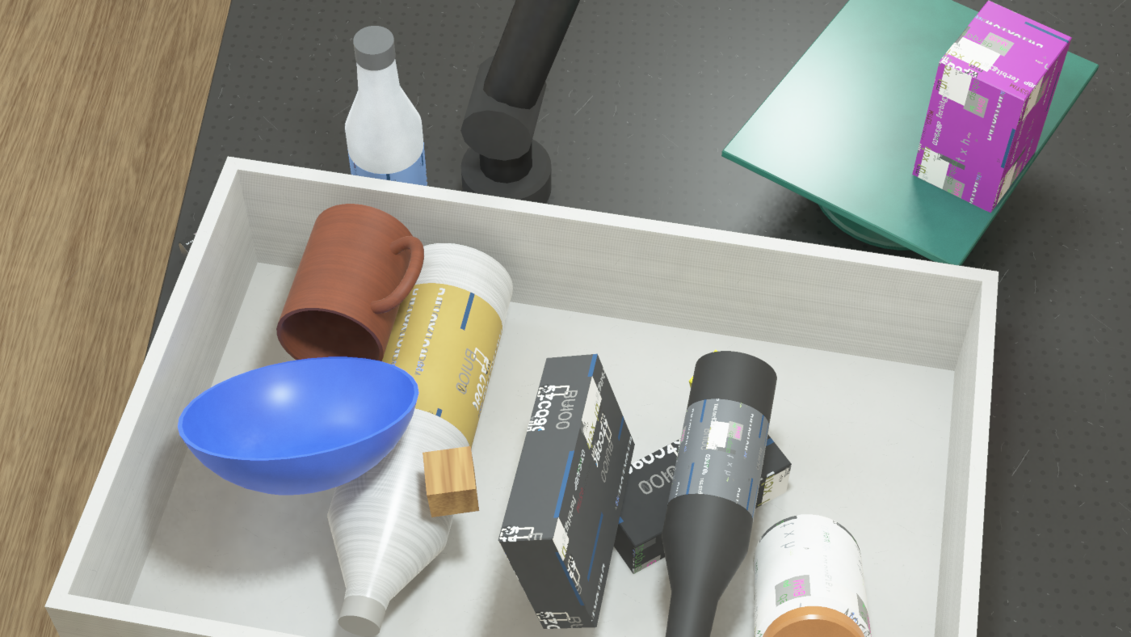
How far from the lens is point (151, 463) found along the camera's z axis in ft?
4.27

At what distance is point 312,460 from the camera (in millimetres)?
1175

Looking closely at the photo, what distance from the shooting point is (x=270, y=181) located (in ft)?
4.59

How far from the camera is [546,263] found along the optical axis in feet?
4.65

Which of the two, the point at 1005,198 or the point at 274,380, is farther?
the point at 1005,198

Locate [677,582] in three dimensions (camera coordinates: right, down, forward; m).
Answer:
(0.075, 0.177, 1.201)

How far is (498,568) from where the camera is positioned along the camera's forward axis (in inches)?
51.95

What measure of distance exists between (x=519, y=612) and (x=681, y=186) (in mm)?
431

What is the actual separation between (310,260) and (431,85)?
1.108ft

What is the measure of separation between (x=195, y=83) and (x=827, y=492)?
1553mm

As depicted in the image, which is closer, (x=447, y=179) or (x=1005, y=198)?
(x=1005, y=198)

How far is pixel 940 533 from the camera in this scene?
1338 millimetres

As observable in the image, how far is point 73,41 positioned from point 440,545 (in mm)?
1653

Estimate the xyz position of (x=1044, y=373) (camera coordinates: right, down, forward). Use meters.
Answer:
(0.383, 0.044, 1.429)

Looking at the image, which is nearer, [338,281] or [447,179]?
[338,281]

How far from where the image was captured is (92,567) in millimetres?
1214

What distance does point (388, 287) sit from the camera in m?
1.33
